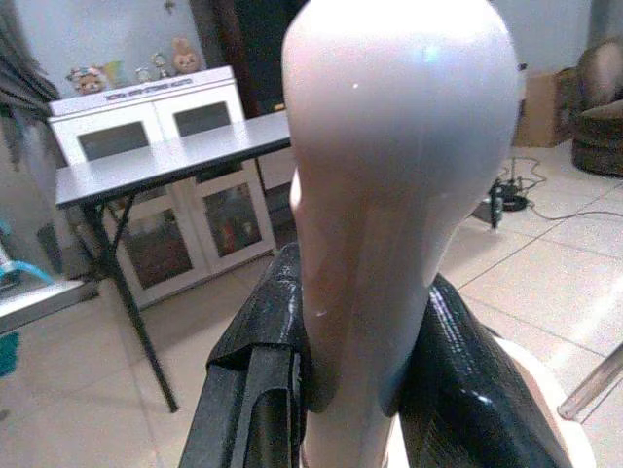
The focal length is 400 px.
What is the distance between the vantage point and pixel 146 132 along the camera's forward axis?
1.380 m

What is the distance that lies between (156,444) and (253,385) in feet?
3.646

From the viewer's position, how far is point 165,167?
0.964 m

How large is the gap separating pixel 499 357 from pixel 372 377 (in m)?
0.020

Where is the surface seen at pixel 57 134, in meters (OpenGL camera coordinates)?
(-0.827, 0.322, -1.256)

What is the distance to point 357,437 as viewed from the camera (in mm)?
77

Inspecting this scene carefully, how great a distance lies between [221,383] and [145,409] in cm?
120.1

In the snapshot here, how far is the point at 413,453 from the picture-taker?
0.078 meters

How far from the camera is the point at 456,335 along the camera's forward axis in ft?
0.206

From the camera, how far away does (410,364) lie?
67 millimetres

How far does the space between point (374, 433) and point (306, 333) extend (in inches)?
1.10

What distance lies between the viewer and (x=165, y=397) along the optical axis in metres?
1.037

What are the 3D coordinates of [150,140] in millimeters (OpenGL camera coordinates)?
(-586, 331, -1394)

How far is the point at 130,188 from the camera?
903 mm

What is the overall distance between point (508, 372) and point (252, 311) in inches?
1.76

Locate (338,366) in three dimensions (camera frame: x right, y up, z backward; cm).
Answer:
(0.4, -2.1, -6.5)

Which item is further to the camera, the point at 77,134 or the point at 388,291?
the point at 77,134

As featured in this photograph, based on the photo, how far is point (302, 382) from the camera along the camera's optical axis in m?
0.066

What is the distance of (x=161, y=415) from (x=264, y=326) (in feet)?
3.806

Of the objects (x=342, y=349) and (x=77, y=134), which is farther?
(x=77, y=134)
